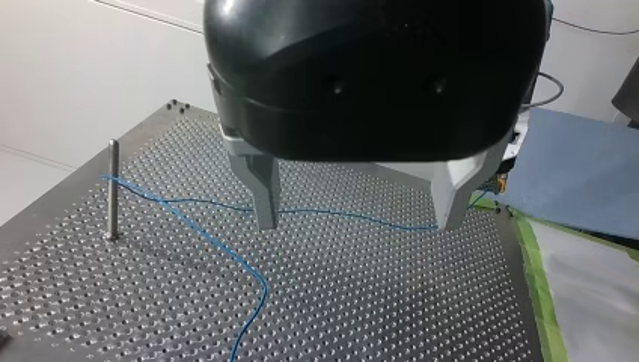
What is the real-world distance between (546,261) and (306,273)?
0.511 m

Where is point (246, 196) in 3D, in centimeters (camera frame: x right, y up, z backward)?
(-14.1, -0.3, -82.1)

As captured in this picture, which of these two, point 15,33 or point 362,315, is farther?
point 15,33

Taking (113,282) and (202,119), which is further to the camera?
(202,119)

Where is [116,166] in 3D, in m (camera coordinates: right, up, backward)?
(-0.269, 0.037, -0.595)

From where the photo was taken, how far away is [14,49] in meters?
1.568

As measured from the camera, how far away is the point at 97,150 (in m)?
1.739

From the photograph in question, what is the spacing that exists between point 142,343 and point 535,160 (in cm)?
107.6

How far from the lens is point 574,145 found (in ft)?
4.199

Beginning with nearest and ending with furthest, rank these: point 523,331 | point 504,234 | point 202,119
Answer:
point 523,331 < point 504,234 < point 202,119

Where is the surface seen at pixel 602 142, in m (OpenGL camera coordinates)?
(0.779, 0.148, -1.291)

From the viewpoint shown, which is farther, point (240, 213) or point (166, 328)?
point (240, 213)

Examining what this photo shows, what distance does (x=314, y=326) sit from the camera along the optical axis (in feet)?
2.023

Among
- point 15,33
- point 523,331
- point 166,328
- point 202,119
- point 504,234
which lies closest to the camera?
point 166,328

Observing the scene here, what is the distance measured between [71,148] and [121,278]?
1.378 metres

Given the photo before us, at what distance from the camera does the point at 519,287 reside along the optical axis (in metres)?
0.812

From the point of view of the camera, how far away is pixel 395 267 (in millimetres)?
767

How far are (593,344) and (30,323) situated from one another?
80.2 centimetres

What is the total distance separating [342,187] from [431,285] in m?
0.282

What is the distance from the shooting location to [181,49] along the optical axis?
57.81 inches

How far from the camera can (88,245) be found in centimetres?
63.2

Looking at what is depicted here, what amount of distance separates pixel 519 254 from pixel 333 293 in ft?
1.424

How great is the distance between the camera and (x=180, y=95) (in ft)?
5.121
